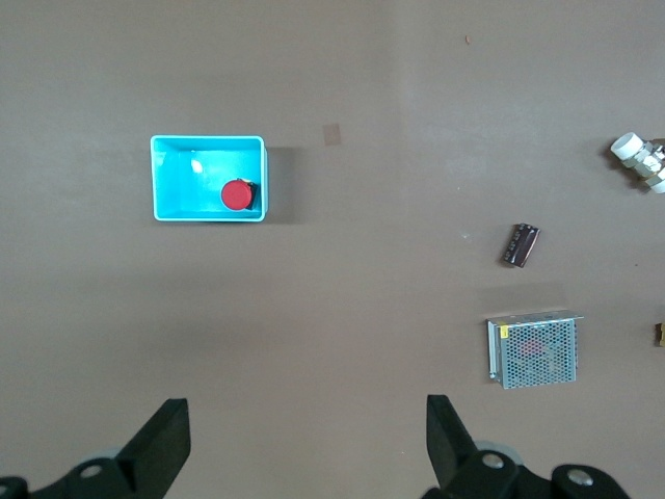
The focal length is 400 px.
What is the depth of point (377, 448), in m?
0.644
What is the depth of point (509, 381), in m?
0.597
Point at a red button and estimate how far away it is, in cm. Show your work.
Position in the image: (236, 192)
Opposite edges: (221, 194), (253, 194)
Apparent size = 253 - 221 = 32 px
Real size ≈ 3.9 cm
Depth = focal length × real size / apparent size = 400 × 3.9 / 32 = 48.8 cm
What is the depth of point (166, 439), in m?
0.129
